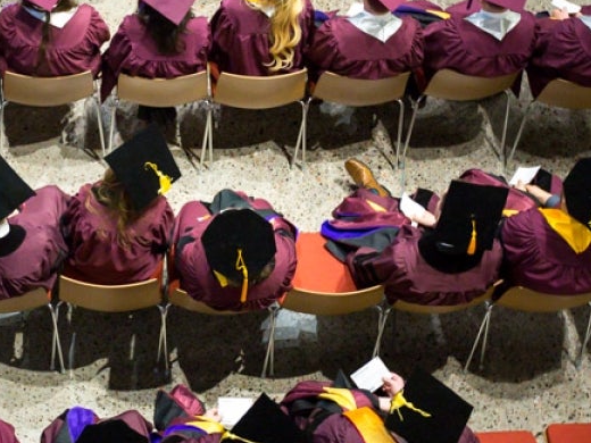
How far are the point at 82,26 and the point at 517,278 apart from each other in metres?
2.25

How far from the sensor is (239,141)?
5968mm

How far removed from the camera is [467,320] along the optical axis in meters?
5.53

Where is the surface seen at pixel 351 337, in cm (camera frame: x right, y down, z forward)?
(25, 53, 541)

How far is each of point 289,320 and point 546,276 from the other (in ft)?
3.87

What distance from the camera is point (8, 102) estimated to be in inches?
237

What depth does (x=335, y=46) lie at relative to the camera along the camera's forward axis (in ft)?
17.9

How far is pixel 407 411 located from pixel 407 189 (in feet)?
5.99

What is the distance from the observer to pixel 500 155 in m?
6.10

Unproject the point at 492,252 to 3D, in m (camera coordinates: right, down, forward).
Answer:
(0.81, 0.13, 4.96)

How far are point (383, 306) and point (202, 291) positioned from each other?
3.45 feet

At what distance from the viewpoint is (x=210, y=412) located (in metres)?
4.96

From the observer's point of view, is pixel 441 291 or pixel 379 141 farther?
pixel 379 141

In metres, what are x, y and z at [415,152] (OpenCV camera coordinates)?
(0.61, -0.35, 6.05)

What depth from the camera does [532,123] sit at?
629 centimetres

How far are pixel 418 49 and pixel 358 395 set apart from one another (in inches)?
69.7

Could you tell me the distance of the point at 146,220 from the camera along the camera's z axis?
472cm

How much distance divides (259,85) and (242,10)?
38 cm

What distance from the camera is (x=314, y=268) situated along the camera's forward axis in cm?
504

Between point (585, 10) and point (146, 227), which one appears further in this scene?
point (585, 10)
